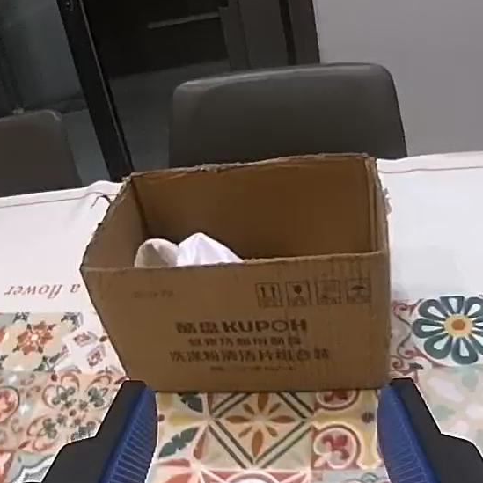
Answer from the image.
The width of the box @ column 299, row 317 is 22.4 centimetres.
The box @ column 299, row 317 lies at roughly 39.8 centimetres from the camera.
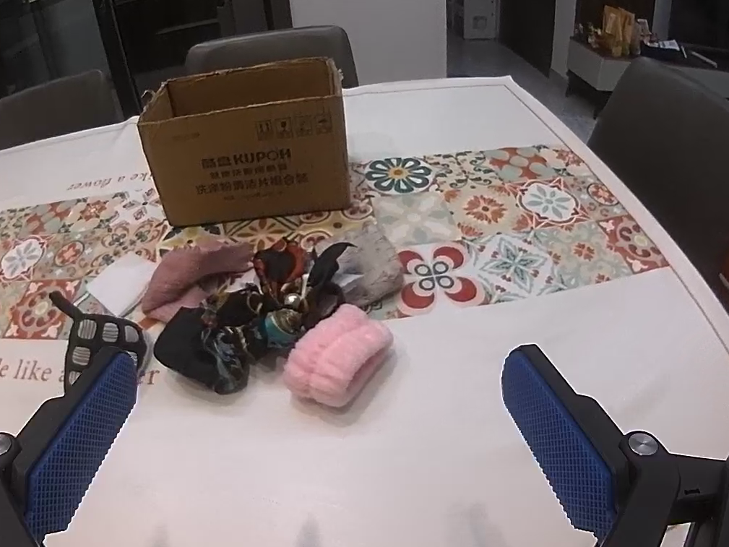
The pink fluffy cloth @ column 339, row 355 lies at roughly 32.4 centimetres from the camera.
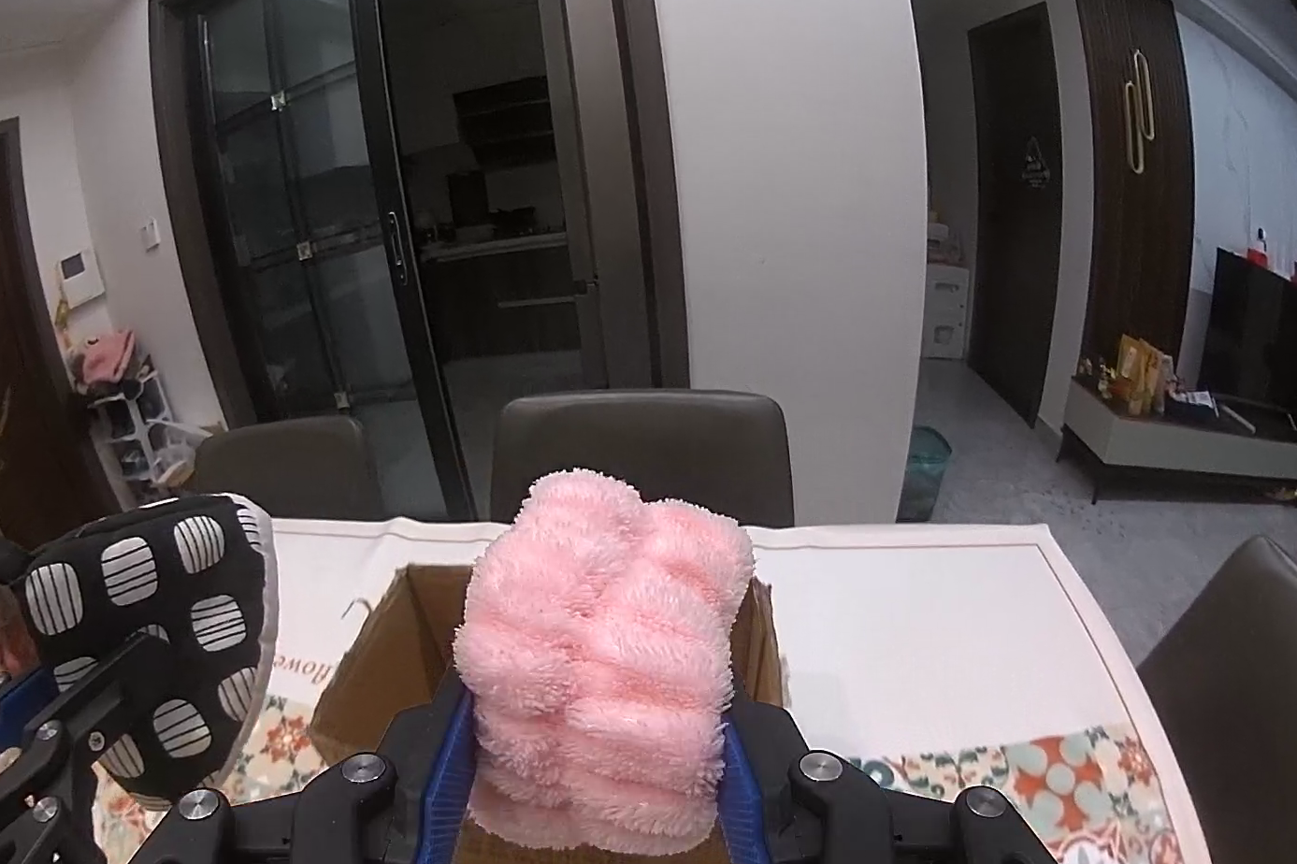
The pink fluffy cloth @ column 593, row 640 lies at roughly 9.8 centimetres from the camera.
